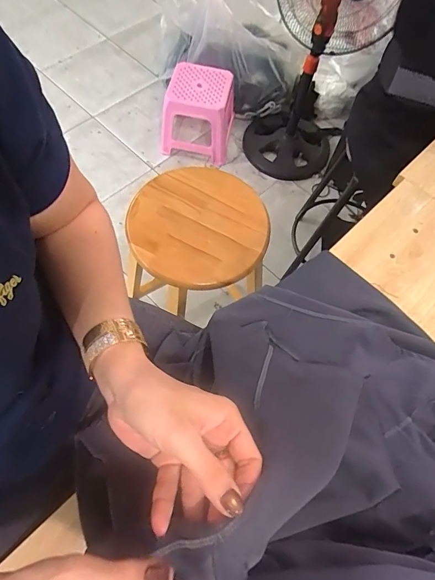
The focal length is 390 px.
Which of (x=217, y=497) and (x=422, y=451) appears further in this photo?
(x=422, y=451)

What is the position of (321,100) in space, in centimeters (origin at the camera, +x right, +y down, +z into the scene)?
(46.7, -85.5, 175.0)

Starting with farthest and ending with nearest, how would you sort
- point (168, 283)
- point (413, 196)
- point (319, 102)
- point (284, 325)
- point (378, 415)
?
point (319, 102) > point (168, 283) > point (413, 196) > point (284, 325) > point (378, 415)

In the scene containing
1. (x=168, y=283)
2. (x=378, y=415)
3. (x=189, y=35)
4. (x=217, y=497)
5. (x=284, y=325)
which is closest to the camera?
(x=217, y=497)

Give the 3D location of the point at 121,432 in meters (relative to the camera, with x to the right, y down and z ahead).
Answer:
(-0.069, 0.104, 0.282)

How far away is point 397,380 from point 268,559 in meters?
0.245

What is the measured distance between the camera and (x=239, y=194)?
0.797 metres

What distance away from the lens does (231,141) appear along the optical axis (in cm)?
166.3

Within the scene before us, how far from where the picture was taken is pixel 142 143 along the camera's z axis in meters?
1.620

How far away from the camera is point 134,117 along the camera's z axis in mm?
1633

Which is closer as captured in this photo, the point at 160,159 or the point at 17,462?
the point at 17,462

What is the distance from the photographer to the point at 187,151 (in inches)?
62.41

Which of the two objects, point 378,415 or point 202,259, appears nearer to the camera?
point 378,415

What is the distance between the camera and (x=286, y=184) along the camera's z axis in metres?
1.596

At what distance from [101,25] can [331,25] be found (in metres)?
1.289

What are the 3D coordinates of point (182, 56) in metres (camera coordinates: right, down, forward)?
(-0.144, -0.963, 1.600)

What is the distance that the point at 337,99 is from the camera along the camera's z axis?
67.01 inches

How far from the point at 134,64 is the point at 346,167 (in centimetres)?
110.2

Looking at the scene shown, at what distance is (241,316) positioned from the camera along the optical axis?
49.2 cm

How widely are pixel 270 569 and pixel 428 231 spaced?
0.515m

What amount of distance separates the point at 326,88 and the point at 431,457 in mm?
1715

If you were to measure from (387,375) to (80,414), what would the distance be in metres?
0.357

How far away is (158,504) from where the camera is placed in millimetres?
258
